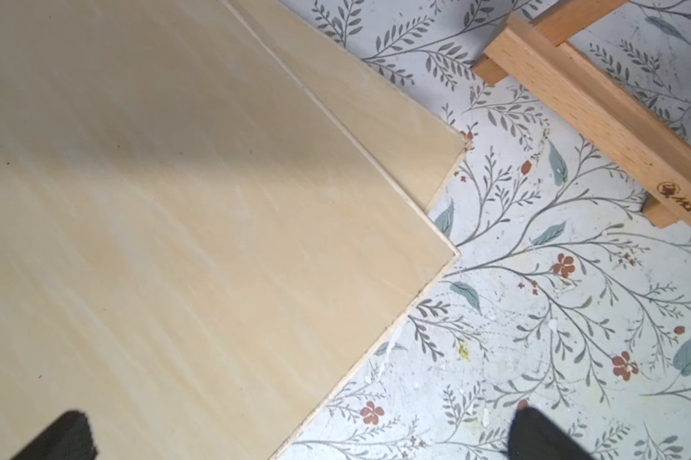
Along the gripper's pointing direction, the pale plywood board seen at [30, 210] lies ahead of the fingertips by 5.4 inches.
With the gripper as reference, the pale plywood board seen at [30, 210] sits to the left.
